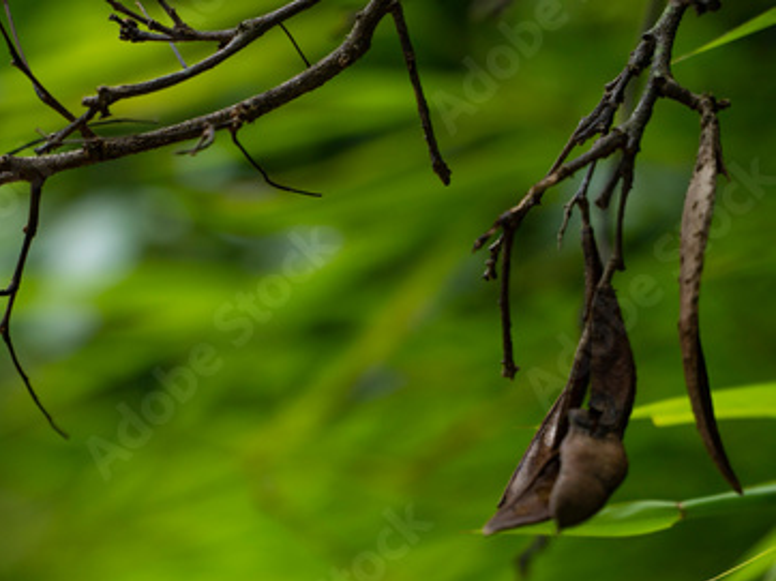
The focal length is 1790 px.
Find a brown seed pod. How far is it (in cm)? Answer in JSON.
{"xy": [586, 470], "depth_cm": 44.1}
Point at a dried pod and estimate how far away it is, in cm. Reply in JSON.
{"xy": [693, 286], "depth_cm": 43.6}
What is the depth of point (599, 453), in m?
0.449
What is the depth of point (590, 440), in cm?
45.4
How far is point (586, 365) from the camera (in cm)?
48.1
